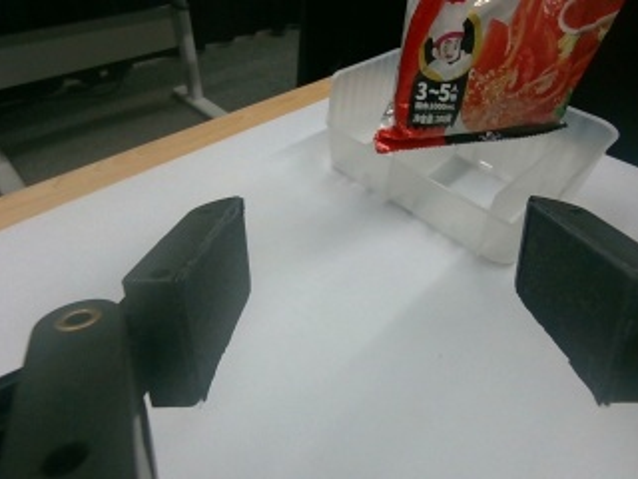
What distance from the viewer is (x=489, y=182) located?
0.443m

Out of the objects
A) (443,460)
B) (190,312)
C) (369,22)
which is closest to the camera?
(190,312)

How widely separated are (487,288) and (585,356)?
27.4cm

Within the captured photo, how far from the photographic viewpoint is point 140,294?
0.073 m

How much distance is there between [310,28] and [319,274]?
4.663 ft

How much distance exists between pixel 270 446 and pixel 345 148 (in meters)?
0.273

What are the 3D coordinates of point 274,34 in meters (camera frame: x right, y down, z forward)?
(-0.256, -1.194, 2.552)

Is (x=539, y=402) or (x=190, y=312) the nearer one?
(x=190, y=312)

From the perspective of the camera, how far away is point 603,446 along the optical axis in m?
0.250

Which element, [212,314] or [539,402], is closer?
[212,314]

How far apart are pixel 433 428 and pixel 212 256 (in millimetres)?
225

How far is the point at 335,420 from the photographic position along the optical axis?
10.34 inches

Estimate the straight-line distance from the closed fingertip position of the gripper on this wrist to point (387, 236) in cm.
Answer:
28.0

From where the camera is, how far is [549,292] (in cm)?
9.3

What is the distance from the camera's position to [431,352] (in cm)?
29.7

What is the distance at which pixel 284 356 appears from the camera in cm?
29.4

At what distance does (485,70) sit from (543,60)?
0.038 m

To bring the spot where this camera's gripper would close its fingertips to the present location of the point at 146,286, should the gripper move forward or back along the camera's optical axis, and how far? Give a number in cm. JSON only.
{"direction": "back", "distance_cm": 3.4}

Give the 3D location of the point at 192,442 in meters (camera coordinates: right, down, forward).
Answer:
(-0.072, 0.115, 0.253)

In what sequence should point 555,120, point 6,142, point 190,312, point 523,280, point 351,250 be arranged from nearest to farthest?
point 190,312 < point 523,280 < point 555,120 < point 351,250 < point 6,142

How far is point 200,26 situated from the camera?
2.226 metres

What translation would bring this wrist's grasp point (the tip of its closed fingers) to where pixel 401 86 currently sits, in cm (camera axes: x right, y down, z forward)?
(3.6, -8.7, 15.0)

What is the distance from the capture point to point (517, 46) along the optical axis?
24.2 cm

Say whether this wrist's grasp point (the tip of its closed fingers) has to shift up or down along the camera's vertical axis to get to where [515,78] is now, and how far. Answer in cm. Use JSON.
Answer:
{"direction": "up", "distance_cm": 9.5}

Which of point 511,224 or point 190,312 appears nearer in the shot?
point 190,312

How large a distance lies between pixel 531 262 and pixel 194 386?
0.078m

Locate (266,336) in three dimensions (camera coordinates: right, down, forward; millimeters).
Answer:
(-36, 67, 305)
